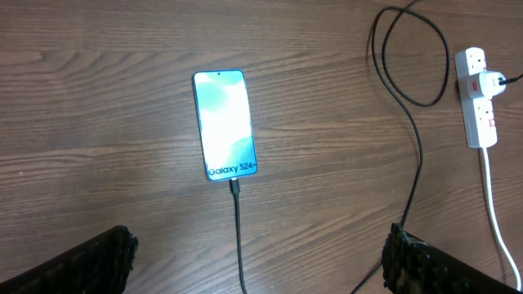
**Question:** If someone named the wrong side of the phone for the socket from the camera's view, which side would a correction say: right or left?
**Answer:** right

**Question:** If the camera pans left, will the socket drift toward the middle of the frame?
**Answer:** no

